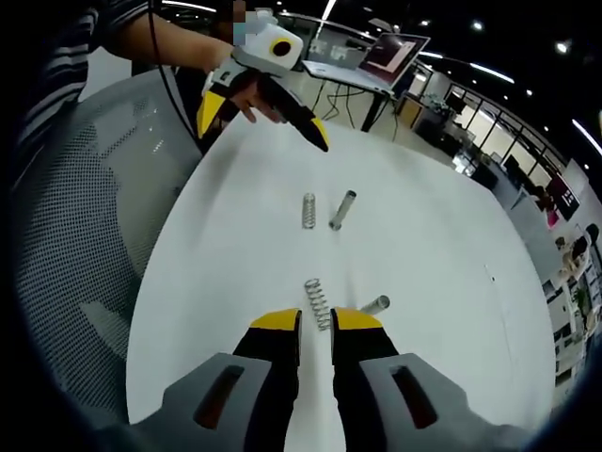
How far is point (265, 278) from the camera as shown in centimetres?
18.9

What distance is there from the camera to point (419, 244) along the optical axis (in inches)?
11.10

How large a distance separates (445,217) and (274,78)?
42.2cm

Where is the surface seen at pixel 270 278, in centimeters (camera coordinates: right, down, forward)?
(-3.8, 5.5, 19.0)

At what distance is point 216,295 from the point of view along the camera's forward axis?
0.16 metres

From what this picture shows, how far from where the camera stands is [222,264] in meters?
0.18

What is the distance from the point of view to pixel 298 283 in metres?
0.19

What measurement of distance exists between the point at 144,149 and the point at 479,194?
1018 millimetres

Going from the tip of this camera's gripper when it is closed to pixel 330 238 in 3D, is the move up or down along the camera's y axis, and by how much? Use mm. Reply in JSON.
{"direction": "up", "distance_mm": 43}

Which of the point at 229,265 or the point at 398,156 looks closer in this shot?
the point at 229,265

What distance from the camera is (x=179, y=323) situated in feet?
0.43

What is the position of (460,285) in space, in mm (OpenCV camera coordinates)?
(249, 103, 246)

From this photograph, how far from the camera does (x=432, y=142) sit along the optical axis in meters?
3.71

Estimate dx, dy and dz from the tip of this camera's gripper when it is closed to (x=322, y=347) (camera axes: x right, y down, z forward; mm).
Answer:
(8, 50, 30)

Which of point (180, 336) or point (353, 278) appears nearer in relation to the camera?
point (180, 336)

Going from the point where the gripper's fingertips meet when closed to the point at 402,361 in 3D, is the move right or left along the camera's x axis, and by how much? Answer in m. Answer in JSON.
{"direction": "right", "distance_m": 0.031}

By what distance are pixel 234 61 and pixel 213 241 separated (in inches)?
8.51

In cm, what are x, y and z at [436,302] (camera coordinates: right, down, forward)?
(17.4, 10.8, 21.5)

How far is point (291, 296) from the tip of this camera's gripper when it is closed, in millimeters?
62

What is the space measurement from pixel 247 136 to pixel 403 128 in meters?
4.51

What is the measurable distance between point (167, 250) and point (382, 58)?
0.83m

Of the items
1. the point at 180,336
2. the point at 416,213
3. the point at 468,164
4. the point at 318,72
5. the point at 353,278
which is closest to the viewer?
the point at 180,336

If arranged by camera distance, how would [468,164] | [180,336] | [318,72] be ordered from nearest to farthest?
[180,336] → [318,72] → [468,164]

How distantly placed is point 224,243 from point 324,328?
0.14 meters

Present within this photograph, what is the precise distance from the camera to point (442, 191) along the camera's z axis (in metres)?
0.46

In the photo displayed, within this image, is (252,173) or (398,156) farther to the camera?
(398,156)

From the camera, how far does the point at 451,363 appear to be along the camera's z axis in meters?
0.15
